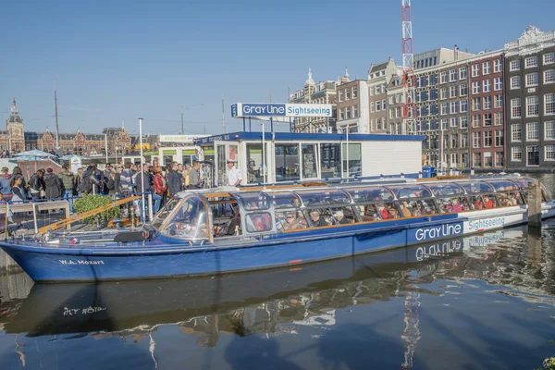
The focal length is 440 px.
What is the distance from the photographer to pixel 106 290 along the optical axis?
34.6 feet

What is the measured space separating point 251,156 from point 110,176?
6886mm

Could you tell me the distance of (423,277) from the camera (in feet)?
37.5

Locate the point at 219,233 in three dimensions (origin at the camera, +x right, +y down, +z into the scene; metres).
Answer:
(-1.57, 1.32, 12.03)

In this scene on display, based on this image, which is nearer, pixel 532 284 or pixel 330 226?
pixel 532 284

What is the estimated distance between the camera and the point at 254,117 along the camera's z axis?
20.3 m

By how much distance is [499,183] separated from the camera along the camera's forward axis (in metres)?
17.9

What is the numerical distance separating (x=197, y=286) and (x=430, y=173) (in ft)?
59.9

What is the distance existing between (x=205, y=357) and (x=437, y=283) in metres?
6.29

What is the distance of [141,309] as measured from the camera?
31.2 feet

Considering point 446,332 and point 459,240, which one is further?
point 459,240

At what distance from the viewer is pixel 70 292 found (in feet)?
34.3

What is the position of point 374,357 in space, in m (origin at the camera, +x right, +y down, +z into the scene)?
(1.56, 2.78, 7.15)

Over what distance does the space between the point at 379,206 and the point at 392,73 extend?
63.3 meters

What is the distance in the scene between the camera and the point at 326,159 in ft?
68.3

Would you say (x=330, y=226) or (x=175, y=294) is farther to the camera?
(x=330, y=226)

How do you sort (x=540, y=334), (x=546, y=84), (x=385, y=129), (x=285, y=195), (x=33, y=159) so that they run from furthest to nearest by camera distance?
(x=385, y=129) > (x=546, y=84) > (x=33, y=159) > (x=285, y=195) > (x=540, y=334)

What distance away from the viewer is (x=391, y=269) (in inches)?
480

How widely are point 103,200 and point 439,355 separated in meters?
11.4

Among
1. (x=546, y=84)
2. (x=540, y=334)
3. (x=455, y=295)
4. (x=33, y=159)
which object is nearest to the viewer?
(x=540, y=334)

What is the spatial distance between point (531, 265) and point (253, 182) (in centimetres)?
1054

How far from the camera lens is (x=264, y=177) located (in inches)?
683

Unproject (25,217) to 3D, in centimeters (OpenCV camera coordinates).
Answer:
(-893, 116, 1571)
